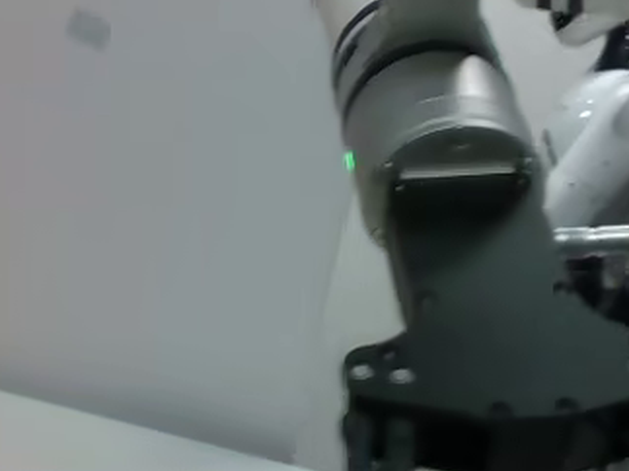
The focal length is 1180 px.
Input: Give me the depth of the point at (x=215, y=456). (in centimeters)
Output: 77.8 cm
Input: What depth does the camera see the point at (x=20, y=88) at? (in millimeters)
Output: 826 mm
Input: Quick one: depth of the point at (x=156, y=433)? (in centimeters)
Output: 80.1 cm
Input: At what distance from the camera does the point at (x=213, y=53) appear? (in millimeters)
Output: 823 mm
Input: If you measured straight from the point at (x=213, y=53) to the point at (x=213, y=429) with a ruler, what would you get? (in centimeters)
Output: 26.4 cm
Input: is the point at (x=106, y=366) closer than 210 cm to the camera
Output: yep
